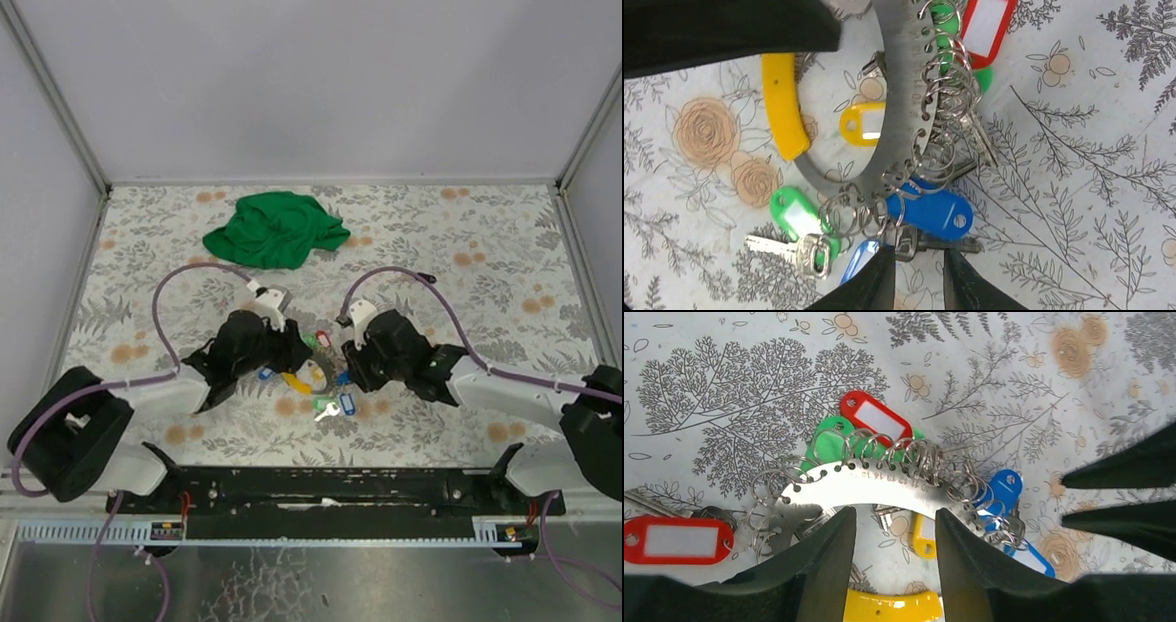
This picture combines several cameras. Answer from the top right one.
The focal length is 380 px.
The TCP must translate sideways to align with the green tag located at x=795, y=215, by seven centimetres left.
The straight-line distance between the gripper tips and the blue tag located at x=932, y=213 is four centimetres.
Moving straight along its axis, the tool tip reaches the level of the green tag located at x=795, y=215 after five centimetres.
